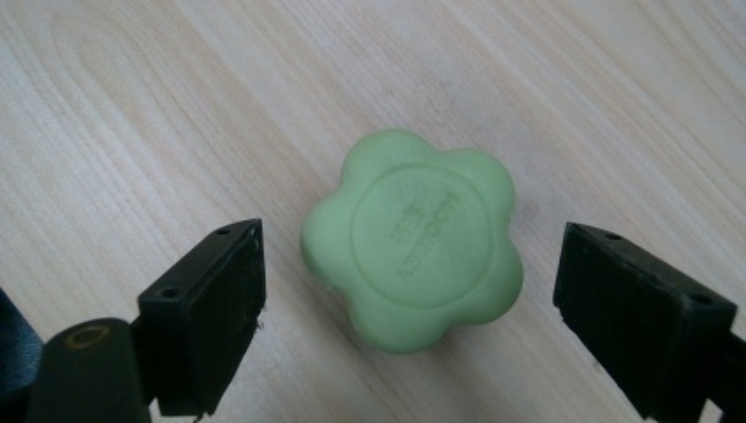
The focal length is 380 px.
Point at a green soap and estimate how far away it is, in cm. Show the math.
Pixel: (407, 245)
Edges: (315, 275), (513, 194)
Span in the image = √((513 - 315)² + (275 - 194)²) = 214 px
Actual span ≈ 6.1 cm
Distance from the camera = focal length × actual span / span in the image = 380 × 6.1 / 214 = 10.8 cm
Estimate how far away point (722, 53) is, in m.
0.154
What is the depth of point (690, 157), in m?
0.150
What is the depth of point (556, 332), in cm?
14.0
